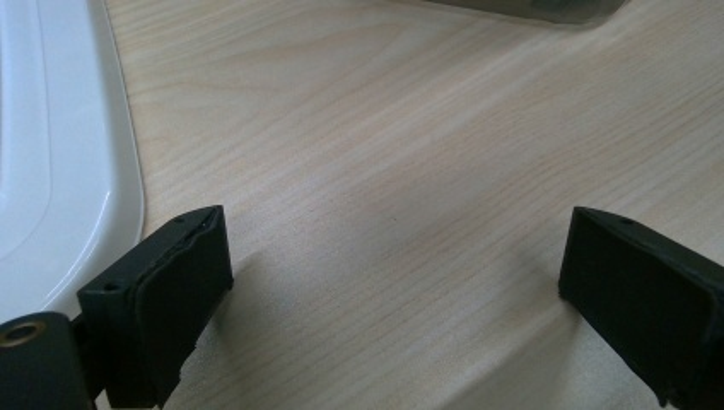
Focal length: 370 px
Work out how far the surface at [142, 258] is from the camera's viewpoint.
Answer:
6.5 centimeters
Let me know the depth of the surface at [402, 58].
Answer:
14.0 centimeters
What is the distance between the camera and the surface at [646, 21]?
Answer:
14.8 centimeters
